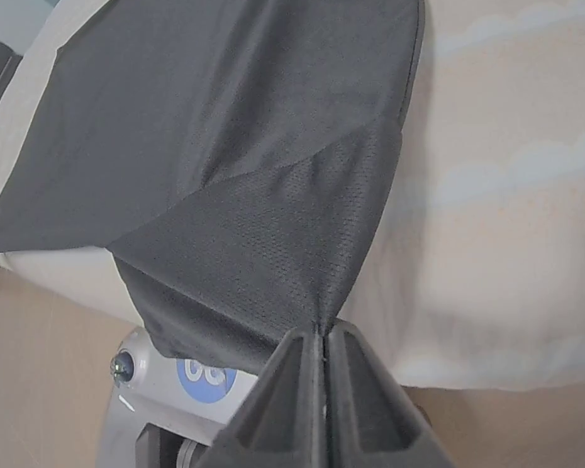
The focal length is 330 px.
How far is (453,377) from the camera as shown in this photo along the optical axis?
0.412ft

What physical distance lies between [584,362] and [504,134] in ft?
0.32

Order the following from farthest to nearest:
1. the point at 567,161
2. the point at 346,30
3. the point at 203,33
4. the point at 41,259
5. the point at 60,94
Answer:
the point at 60,94, the point at 41,259, the point at 203,33, the point at 346,30, the point at 567,161

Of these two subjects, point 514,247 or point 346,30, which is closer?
point 514,247

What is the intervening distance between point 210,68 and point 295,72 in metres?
0.08

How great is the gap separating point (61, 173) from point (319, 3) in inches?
12.56

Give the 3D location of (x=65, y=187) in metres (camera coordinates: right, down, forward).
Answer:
(-0.238, -0.038, 0.302)

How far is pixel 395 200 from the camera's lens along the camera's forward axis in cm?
13.6

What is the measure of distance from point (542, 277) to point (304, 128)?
125mm

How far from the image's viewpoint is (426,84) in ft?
0.45

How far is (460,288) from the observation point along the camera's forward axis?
0.387 ft

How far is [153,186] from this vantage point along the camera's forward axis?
0.727 ft

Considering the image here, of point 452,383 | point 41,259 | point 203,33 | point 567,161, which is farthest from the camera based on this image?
point 41,259

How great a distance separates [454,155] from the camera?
12.5 cm

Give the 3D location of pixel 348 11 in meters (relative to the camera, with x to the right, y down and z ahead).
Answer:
(0.035, -0.138, 0.172)

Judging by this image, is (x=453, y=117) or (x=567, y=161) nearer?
(x=567, y=161)

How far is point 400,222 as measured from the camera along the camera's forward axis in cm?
13.4

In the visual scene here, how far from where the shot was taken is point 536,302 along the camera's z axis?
0.339 feet

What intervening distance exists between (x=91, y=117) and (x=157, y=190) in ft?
0.60

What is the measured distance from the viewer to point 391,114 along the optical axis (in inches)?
5.33

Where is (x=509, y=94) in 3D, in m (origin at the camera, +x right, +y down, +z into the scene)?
(0.095, -0.057, 0.115)

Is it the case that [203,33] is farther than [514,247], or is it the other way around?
[203,33]

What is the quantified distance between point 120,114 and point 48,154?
0.17 m
